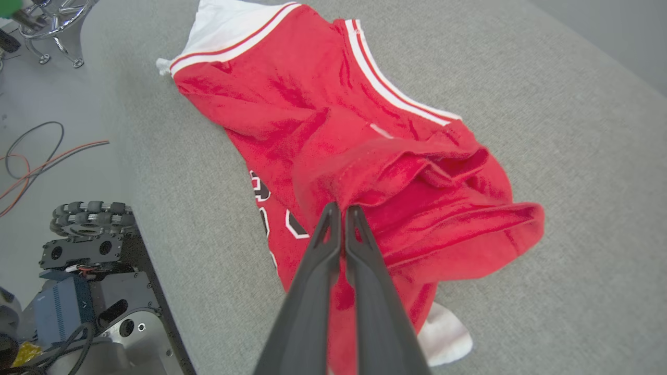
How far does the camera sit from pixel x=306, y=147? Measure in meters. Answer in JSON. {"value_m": 0.186}
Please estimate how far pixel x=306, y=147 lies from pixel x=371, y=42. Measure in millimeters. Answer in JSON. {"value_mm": 148}
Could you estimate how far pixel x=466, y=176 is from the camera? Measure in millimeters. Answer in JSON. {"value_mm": 163}
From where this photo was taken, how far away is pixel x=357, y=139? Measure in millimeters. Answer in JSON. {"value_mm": 183}
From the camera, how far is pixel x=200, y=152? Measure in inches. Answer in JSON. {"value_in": 9.7}
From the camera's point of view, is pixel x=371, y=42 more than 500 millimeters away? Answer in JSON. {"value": false}
